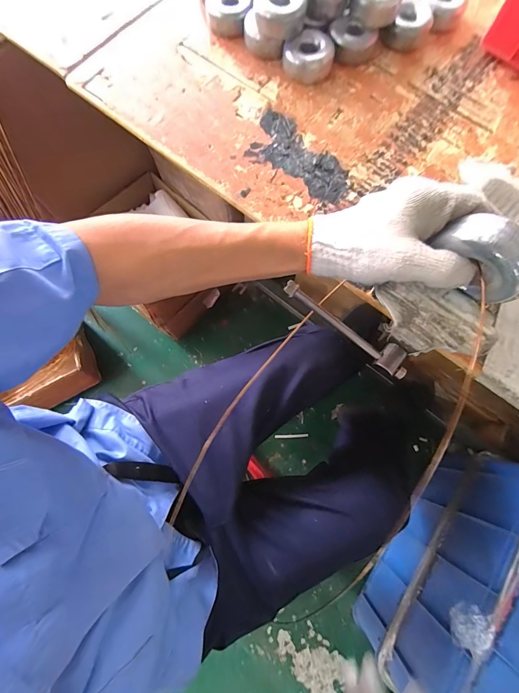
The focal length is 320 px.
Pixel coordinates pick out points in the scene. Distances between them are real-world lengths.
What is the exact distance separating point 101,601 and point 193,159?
525 millimetres

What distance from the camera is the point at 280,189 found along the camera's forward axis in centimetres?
45.2

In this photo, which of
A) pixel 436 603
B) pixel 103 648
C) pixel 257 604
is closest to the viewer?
pixel 103 648

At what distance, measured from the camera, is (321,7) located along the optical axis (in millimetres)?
466

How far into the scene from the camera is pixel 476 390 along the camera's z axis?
89.2 cm

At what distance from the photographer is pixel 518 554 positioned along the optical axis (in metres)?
0.58

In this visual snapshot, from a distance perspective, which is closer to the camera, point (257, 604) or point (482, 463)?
point (257, 604)

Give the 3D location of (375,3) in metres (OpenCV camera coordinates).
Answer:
(0.159, -0.469, 0.445)

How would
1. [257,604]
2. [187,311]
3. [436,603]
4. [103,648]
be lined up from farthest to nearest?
[187,311] > [436,603] > [257,604] > [103,648]

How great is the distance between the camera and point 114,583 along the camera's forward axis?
0.978 ft

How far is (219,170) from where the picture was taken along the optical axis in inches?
18.13

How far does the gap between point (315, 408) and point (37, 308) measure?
98.3 centimetres

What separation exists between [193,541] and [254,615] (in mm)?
136

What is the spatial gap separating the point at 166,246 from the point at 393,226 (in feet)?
0.62

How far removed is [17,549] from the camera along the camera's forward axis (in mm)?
225

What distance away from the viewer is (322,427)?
3.636 feet

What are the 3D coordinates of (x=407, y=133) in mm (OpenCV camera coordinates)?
(213, -307, 469)

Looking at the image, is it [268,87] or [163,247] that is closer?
[163,247]

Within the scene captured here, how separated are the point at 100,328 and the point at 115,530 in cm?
98.6

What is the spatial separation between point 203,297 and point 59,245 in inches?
33.28

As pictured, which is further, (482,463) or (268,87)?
(482,463)

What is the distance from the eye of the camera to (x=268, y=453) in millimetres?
1078

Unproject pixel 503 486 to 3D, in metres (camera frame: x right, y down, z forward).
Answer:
(0.548, 0.314, 0.727)
